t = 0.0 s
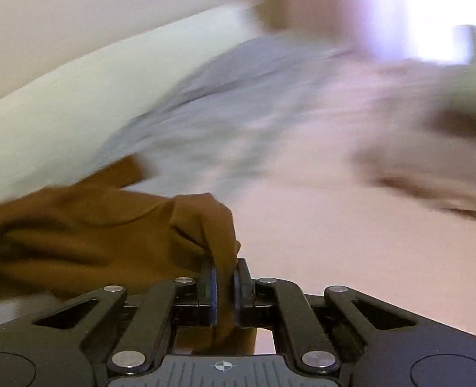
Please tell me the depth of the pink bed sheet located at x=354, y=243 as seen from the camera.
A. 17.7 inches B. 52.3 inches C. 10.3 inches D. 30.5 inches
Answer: A.
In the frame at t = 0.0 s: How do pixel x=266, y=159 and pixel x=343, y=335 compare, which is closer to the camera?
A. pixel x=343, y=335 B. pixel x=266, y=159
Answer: A.
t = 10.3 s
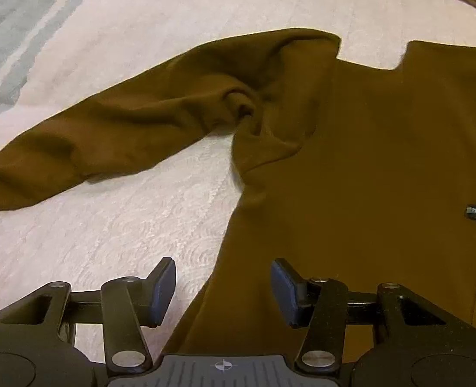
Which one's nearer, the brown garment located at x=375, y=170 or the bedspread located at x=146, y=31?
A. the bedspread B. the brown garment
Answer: B.
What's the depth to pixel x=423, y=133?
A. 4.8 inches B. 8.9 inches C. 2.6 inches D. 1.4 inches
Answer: B.
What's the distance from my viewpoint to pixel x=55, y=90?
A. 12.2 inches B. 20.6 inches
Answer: A.
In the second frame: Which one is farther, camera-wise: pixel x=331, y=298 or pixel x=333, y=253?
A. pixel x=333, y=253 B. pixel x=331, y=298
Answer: A.
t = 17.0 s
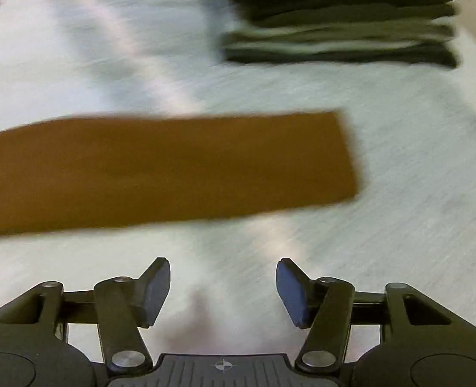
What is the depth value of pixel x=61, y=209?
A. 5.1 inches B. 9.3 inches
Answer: B.
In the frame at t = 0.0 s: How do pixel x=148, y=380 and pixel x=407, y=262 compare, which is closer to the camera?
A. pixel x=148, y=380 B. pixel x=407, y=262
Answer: A.
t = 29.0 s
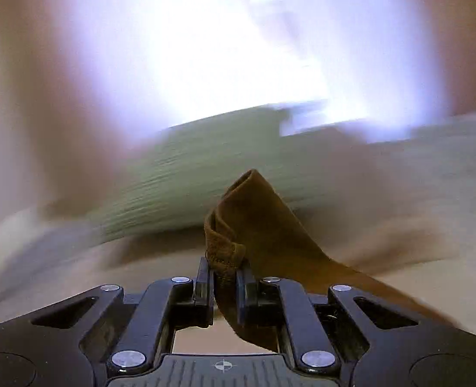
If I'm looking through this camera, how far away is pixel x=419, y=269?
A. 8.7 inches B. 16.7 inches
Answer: B.
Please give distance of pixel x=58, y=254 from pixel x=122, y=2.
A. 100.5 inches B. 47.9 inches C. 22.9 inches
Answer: B.
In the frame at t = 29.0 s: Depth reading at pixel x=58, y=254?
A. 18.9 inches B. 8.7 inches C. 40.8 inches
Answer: C.
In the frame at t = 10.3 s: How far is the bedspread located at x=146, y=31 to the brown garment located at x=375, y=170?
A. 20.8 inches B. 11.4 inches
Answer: B.
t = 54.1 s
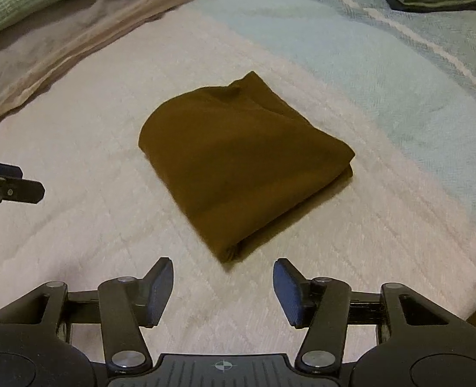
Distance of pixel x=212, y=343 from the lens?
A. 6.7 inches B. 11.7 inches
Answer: B.
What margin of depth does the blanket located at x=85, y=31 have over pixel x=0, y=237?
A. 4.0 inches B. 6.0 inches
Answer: B.
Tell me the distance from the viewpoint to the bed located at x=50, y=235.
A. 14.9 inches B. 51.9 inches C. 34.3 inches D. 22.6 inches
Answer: A.
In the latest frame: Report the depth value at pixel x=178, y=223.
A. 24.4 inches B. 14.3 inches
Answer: B.
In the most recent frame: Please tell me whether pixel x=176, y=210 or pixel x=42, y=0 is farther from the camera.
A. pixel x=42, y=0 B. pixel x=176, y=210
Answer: A.
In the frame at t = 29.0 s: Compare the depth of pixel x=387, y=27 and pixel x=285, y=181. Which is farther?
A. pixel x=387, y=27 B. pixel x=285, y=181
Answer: A.
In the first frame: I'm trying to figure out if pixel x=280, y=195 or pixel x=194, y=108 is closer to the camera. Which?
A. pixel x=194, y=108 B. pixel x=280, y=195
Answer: B.
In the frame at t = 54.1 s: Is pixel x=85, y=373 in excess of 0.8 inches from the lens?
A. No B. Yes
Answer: B.
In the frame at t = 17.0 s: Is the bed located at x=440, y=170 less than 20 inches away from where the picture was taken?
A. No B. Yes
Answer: B.
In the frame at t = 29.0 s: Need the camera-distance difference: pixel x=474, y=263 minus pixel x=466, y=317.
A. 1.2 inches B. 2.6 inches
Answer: B.
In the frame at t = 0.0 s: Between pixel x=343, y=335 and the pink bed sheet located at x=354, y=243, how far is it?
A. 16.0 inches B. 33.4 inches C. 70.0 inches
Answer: A.
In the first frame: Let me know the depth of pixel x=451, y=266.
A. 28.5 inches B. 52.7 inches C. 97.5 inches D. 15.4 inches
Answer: D.
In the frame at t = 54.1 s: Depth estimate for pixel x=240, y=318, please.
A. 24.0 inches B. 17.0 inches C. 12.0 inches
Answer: C.
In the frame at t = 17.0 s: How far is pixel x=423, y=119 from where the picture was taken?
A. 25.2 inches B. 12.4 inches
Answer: B.
